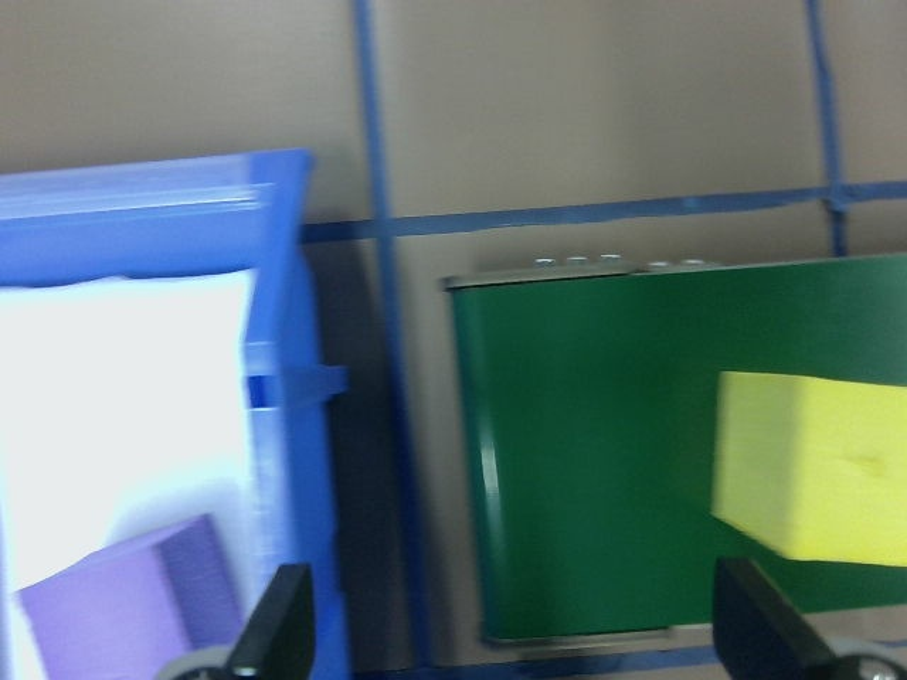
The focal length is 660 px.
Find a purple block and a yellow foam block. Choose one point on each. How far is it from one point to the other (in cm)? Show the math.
Purple block: pixel (149, 622), depth ≈ 26.4 cm
Yellow foam block: pixel (811, 459), depth ≈ 25.1 cm
Difference in the image plane ≈ 26.8 cm
Depth difference = 26.4 − 25.1 = 1.3 cm
Total distance = √(difference in the image plane² + depth difference²) = √(26.8² + 1.3²) = 26.8 cm
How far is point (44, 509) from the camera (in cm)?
31.0
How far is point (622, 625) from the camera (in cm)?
27.0
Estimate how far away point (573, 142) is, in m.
0.348
